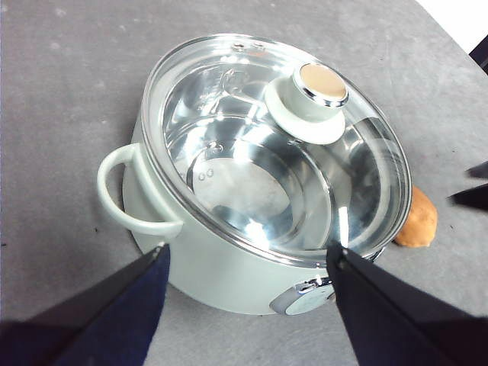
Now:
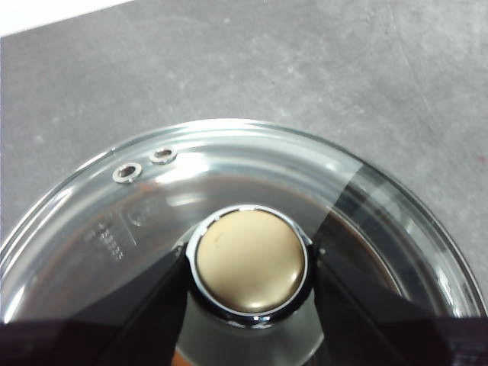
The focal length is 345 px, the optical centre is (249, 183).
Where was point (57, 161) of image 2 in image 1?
[135, 47]
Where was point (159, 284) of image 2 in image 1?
on the gripper
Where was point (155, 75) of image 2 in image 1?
[215, 20]
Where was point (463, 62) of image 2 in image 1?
[426, 97]
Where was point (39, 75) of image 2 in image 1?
out of view
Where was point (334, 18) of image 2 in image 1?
[348, 35]
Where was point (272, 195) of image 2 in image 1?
hidden
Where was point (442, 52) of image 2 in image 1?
[415, 86]
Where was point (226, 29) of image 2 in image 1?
[271, 10]
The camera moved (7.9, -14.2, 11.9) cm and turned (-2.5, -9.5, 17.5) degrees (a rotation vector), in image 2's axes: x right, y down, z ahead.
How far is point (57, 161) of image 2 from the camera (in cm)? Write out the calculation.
Match in image 1: (135, 47)
Lens distortion: small
Without the rotation = (135, 47) rotated by (2.5, 9.5, -17.5) degrees = (158, 68)
Parallax in x = 158 − 57 = 101 px
Pixels from centre = 158 − 249 = -91 px
Depth = (focal length × move right − pixels from centre × move ahead) / parallax = (345 × 7.9 − (-91) × 11.9) / 101 = (2725.5 − (-1082.9)) / 101 = 3808.4 / 101 = 37.7 cm
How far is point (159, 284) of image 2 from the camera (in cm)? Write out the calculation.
Match in image 1: it moves with the camera, so can't triangulate
Depth by eye ≈ 9.6 cm
